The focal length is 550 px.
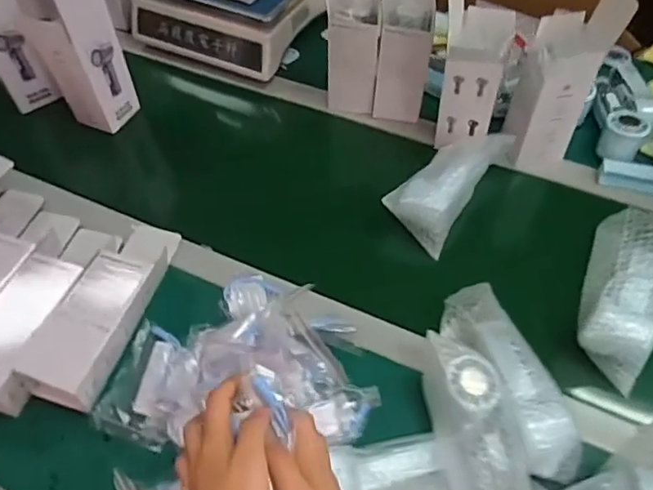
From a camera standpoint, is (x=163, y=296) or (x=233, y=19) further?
(x=233, y=19)

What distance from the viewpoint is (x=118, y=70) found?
0.820 metres

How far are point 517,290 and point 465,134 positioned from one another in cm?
31.3

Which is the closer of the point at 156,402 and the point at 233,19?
the point at 156,402

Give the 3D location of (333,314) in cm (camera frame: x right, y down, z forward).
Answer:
(0.9, 8.2, 65.6)

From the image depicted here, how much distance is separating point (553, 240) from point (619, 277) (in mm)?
272

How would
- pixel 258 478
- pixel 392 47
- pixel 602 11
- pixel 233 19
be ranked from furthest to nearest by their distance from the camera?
1. pixel 233 19
2. pixel 392 47
3. pixel 602 11
4. pixel 258 478

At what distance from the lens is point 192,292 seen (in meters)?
0.728

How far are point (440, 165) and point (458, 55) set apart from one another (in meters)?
0.138

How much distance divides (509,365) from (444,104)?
0.368m

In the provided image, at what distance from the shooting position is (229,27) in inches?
34.50

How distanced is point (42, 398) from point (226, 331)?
0.700 ft

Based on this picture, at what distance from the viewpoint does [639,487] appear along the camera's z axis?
0.486 metres

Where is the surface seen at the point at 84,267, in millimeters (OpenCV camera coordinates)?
(-281, 26, 643)

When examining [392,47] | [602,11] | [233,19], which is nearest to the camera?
[602,11]

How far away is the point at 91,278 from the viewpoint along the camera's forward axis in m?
0.638

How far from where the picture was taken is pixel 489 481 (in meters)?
0.508

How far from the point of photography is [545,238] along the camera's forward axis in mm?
904

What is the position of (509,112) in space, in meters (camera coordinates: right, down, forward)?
(0.266, -0.194, 0.796)

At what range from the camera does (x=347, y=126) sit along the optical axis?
860mm

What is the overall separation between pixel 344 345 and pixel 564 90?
418 mm

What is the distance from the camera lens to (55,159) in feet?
3.361
